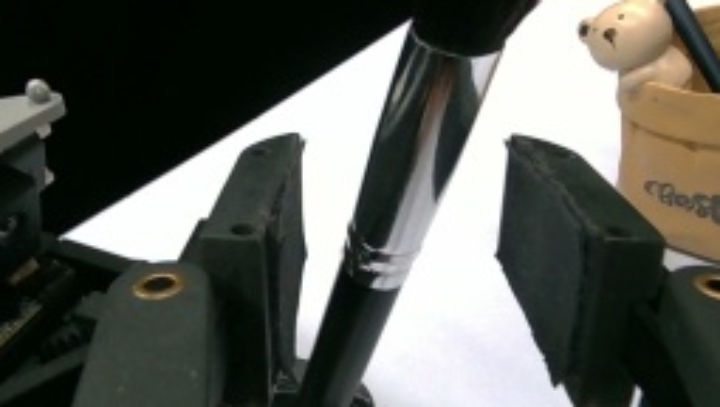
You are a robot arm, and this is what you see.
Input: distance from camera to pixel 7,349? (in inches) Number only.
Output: 6.3
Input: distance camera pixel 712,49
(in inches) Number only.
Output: 9.0
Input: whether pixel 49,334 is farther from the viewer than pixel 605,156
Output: no
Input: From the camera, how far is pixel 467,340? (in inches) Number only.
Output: 9.9
